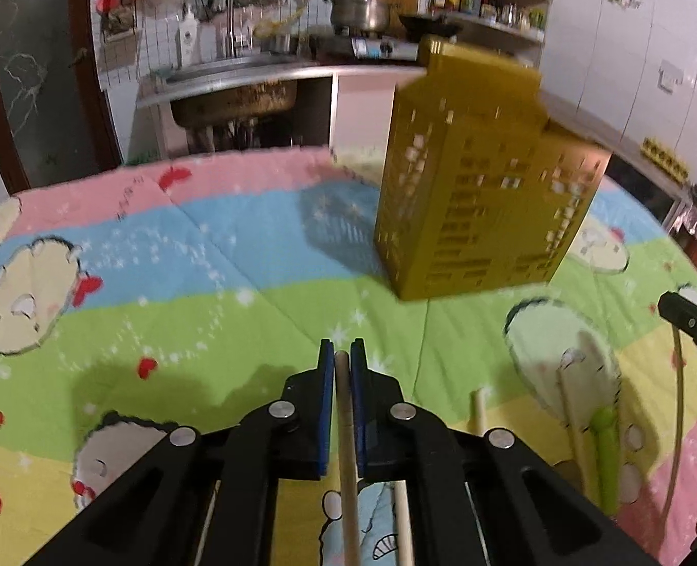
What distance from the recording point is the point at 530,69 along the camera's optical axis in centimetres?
18.0

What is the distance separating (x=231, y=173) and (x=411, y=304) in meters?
0.23

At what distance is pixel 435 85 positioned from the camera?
18.0cm

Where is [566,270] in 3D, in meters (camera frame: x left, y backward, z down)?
(-0.211, -0.255, -0.010)

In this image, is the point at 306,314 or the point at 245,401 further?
the point at 306,314

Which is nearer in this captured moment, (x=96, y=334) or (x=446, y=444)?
(x=446, y=444)

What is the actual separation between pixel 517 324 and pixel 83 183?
50.3 centimetres

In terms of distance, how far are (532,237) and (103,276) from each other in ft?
1.09

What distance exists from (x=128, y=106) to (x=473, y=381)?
1.52m

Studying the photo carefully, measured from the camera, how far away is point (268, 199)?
0.28m

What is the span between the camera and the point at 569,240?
0.698 feet

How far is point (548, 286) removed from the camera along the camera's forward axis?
241mm

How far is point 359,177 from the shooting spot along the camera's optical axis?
0.31 m

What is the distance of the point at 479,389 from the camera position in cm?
17.3

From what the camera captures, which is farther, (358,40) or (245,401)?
(358,40)

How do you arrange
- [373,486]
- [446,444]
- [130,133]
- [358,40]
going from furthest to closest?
[130,133] > [358,40] > [373,486] > [446,444]

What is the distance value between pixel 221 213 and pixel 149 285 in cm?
9.3

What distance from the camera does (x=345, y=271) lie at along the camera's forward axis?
23.0 cm

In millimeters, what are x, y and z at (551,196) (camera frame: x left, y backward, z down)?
(-135, -175, -56)

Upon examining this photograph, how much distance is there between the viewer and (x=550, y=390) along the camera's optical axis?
172 mm

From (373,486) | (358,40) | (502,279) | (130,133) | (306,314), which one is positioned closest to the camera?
(373,486)

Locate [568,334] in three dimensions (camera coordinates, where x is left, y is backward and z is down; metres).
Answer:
(-0.172, -0.204, 0.042)

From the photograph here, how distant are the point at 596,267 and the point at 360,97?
3.368 ft
